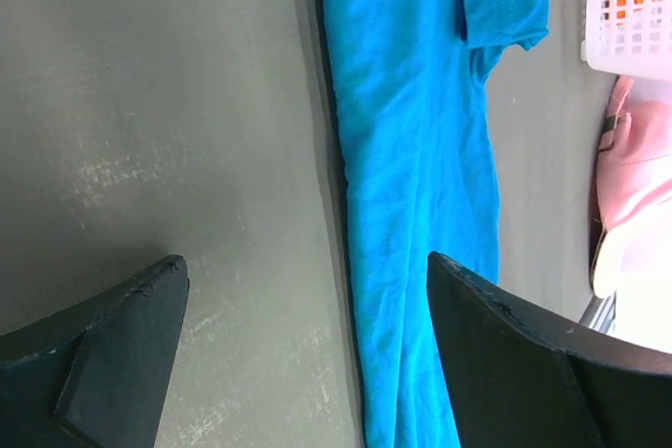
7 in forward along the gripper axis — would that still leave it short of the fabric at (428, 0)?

no

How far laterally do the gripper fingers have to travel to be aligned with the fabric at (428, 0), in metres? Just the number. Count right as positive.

0.053

